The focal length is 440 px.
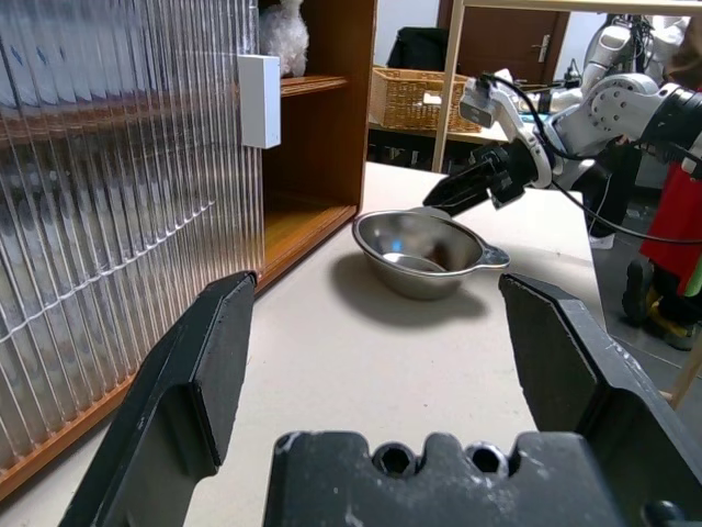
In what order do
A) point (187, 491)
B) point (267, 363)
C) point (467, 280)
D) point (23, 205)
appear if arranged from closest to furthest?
1. point (187, 491)
2. point (23, 205)
3. point (267, 363)
4. point (467, 280)

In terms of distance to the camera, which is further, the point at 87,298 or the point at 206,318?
the point at 87,298

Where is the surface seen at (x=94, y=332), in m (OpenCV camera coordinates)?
(-0.137, 0.036, 0.231)

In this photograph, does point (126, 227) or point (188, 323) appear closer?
point (188, 323)

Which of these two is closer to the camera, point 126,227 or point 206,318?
point 206,318

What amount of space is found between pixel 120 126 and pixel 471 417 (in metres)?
0.257

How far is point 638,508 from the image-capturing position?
6.5 centimetres

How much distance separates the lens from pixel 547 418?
0.281 feet

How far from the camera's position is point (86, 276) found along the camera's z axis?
0.717 ft

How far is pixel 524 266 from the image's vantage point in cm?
45.3

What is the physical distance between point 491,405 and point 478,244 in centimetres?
17.1

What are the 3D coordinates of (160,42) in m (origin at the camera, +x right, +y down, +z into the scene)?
(-0.102, -0.120, 0.231)

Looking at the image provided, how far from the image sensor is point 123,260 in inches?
9.34

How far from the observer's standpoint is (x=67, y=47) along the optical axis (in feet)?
0.614

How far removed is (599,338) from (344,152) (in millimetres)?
471

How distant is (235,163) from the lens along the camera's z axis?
0.308 m

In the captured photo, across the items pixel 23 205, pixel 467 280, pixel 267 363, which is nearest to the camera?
pixel 23 205

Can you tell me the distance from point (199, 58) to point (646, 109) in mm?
378

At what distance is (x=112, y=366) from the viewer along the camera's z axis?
0.247m

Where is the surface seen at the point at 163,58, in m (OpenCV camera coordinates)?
(-0.102, -0.113, 0.235)

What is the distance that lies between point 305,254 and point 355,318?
125mm

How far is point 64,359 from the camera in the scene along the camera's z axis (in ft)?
0.716

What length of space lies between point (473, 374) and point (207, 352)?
10.28 inches
